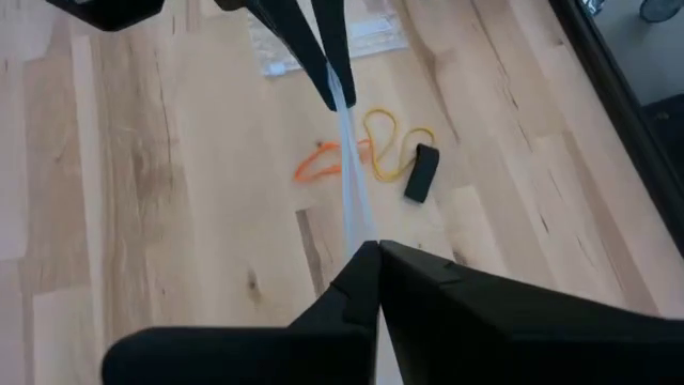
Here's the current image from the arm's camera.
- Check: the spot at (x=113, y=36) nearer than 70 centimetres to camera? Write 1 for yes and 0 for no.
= 1
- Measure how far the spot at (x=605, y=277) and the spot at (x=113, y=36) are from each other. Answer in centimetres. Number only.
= 54.4
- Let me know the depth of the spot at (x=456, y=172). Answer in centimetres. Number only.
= 34.5
